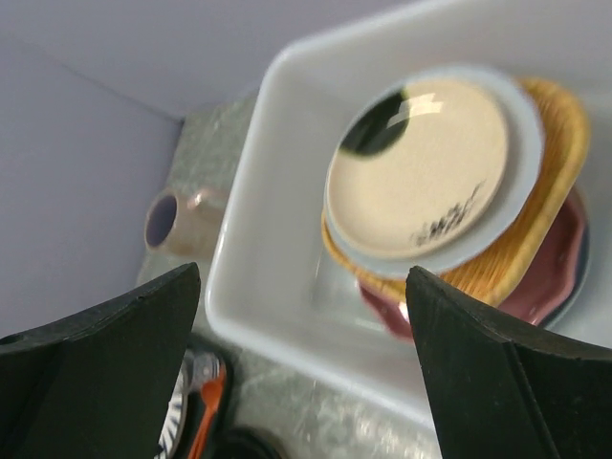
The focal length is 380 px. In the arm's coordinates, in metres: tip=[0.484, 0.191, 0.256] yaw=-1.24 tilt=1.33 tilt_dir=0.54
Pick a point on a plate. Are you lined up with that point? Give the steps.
Plate: pixel (417, 166)
Spot straight below the gripper: (444, 315)
Gap right in the image ≈ -0.008 m
Gap up in the image ≈ 0.118 m
Image right, in the arm's axes = (cos(yaw), sin(yaw)) = (cos(-1.24), sin(-1.24)) = (0.325, -0.946)
Image up, in the arm's axes = (-sin(yaw), cos(yaw)) = (0.946, 0.325)
Move = gap right × image right + gap up × image up = -0.008 × (0.325, -0.946) + 0.118 × (0.946, 0.325) = (0.109, 0.046) m
Target = tip + move = (0.484, 0.191) + (0.109, 0.046) = (0.593, 0.237) m
Length of the move = √(0.109² + 0.046²) = 0.118 m
Lined up (within 0.02 m)? 0.118 ≥ 0.02, so no
